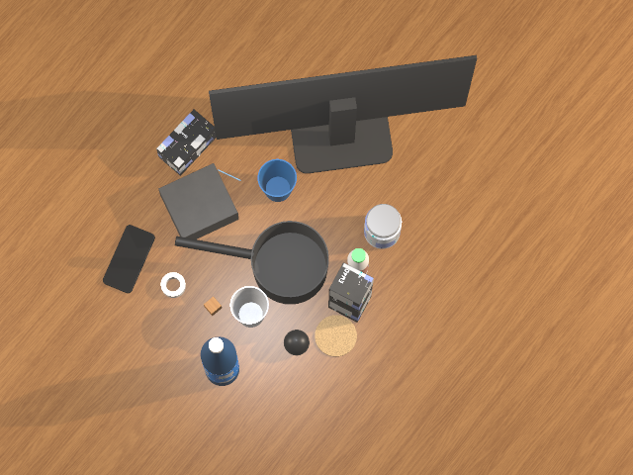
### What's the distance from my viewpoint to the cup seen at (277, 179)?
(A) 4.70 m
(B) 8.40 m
A

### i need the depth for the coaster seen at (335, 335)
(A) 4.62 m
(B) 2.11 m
A

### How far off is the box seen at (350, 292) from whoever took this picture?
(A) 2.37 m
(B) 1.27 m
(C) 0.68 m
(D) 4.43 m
D

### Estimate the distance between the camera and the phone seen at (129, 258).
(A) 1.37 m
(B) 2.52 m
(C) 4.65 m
C

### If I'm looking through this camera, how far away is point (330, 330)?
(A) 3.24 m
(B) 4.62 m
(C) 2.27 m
B

